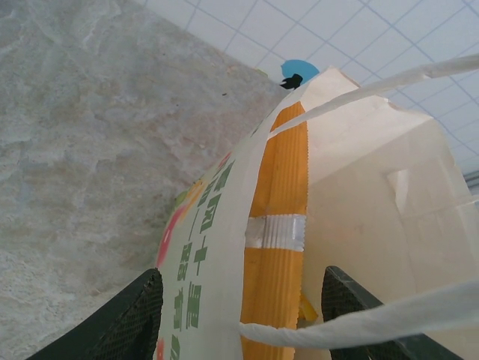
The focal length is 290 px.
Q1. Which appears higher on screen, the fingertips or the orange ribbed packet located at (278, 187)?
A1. The orange ribbed packet located at (278, 187).

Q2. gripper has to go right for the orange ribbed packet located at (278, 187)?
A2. Yes.

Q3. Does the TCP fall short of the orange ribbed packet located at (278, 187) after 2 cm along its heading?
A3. Yes.

